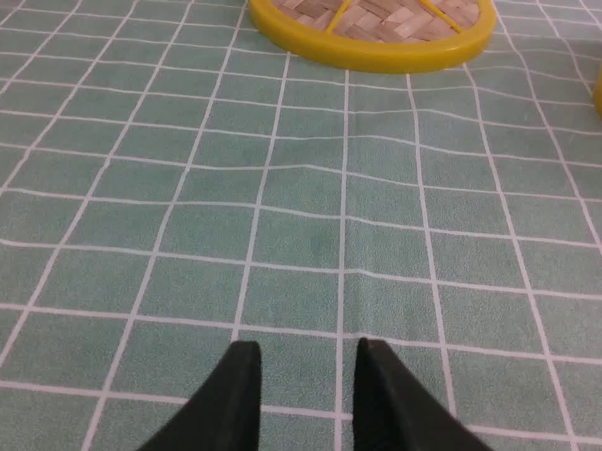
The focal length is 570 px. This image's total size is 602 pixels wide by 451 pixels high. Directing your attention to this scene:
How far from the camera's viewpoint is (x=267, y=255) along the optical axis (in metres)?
0.244

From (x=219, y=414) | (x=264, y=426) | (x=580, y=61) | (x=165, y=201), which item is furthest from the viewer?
(x=580, y=61)

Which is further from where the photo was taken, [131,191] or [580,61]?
[580,61]

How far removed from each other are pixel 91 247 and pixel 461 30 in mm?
287

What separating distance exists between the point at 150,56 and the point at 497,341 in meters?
0.277

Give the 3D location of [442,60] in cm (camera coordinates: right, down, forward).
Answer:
(9.2, -10.8, 37.5)

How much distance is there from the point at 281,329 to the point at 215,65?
21.3cm

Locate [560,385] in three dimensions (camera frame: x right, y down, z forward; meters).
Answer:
(0.094, 0.058, 0.208)

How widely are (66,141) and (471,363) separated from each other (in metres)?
0.225

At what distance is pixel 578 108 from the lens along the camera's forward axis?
1.160 feet

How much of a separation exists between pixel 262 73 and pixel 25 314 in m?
0.214

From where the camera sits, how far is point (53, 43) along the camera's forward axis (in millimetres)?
375

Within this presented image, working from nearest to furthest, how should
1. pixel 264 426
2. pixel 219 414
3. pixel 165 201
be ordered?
pixel 219 414 → pixel 264 426 → pixel 165 201

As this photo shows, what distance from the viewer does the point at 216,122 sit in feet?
1.044

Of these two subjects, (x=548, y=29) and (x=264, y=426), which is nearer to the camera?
(x=264, y=426)

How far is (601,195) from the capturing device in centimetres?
29.1

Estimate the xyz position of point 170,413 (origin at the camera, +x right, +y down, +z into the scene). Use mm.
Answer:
(-44, 63, 189)

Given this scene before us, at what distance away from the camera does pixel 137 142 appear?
29.9cm

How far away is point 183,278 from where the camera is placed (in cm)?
23.1

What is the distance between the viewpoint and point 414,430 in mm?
81

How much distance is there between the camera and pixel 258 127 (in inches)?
12.50

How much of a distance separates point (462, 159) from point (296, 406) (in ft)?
0.569

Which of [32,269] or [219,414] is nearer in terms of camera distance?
[219,414]
